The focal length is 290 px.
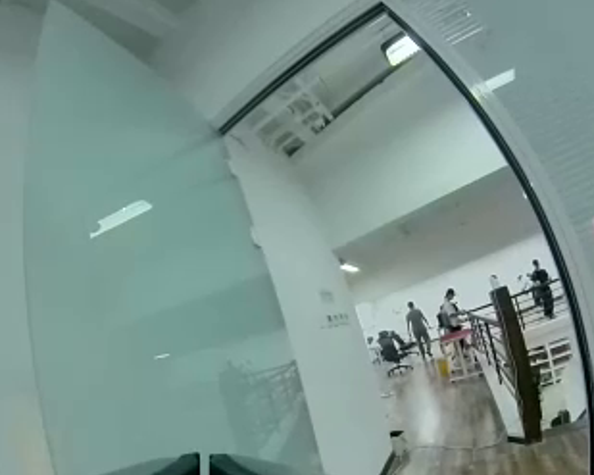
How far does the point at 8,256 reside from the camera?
1.422 ft

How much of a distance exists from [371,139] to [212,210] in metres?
2.252

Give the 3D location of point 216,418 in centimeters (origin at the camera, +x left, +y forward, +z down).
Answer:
(18.9, 64.0, 46.7)

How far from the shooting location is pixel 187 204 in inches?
37.15

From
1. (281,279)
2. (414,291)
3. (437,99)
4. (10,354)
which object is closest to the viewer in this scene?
(10,354)

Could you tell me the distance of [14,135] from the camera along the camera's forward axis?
59.2cm

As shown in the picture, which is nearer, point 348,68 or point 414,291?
point 348,68

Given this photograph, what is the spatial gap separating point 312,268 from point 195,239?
1.544 metres

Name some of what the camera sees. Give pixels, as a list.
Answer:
- corridor [466, 391]
- door [139, 337]

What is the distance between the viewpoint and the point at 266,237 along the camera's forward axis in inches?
75.41

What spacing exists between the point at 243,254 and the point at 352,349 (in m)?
1.729

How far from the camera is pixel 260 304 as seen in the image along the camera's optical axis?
1.013 metres

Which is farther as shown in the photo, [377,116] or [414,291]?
[414,291]

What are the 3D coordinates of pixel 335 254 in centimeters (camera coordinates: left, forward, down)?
(-39.0, 306.1, 16.9)

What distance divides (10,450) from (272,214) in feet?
6.538

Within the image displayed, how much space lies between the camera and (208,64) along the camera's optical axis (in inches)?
55.01

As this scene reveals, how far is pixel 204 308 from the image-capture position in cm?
79.0

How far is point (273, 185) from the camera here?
8.070 feet
